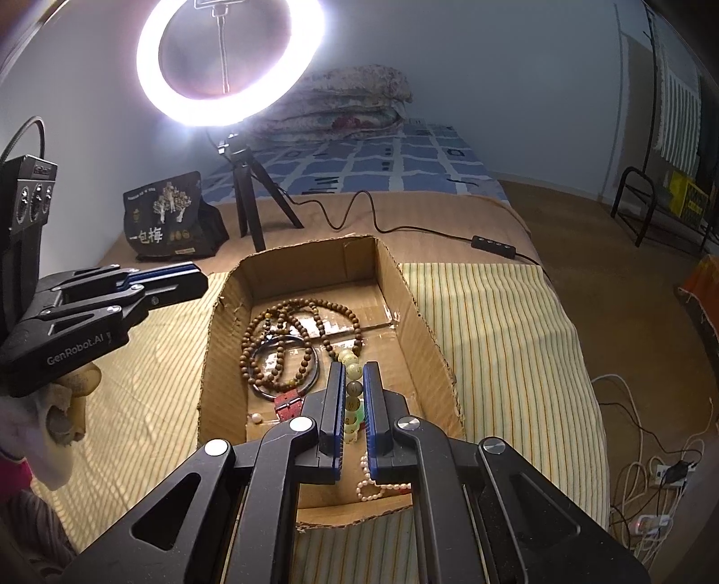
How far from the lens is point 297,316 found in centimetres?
29.7

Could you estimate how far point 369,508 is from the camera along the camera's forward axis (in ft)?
0.451

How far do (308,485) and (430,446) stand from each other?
0.528 feet

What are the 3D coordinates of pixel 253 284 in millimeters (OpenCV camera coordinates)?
(-118, -17, 311)

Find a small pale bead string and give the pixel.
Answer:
(372,485)

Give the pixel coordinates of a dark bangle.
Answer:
(279, 368)

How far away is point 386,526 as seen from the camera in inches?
5.94

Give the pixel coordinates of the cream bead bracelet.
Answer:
(353,386)

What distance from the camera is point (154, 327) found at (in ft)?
1.040

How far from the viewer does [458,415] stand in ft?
0.500

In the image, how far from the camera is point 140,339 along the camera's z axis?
0.995 ft

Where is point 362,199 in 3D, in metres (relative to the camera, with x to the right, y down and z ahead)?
(0.018, -0.195, 0.518)

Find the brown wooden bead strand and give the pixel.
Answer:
(287,341)

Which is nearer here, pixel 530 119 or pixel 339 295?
pixel 339 295

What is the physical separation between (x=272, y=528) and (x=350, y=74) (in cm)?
115.7

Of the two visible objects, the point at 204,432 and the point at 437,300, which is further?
the point at 437,300

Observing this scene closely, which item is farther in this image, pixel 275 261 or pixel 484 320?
pixel 275 261

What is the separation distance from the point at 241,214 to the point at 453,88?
1.379 metres

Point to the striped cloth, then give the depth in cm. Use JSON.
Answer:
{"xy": [494, 341], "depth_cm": 25.1}

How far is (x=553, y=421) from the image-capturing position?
0.608 ft

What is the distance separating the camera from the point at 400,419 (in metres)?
0.078

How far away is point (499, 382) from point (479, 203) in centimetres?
38.9

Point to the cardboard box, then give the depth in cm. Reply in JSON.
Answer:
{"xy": [404, 296], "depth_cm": 24.4}
